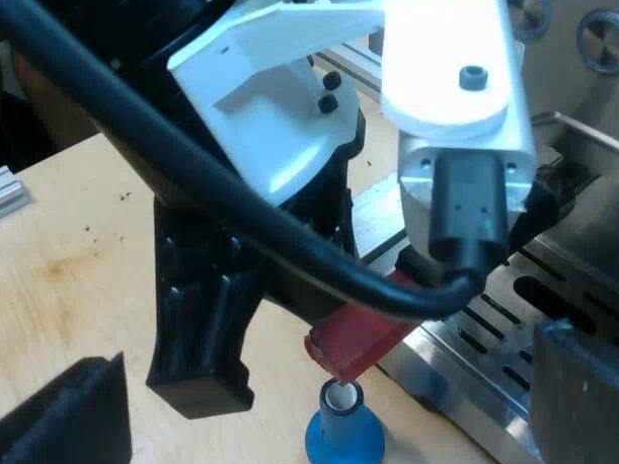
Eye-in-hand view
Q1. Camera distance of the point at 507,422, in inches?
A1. 13.6 in

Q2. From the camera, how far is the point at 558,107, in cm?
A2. 22.5 cm

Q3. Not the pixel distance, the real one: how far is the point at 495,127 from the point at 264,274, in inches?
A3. 3.1 in

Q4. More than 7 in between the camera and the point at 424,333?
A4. Yes

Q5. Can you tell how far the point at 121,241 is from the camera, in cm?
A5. 53.6 cm

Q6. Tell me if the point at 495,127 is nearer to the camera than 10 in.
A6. Yes

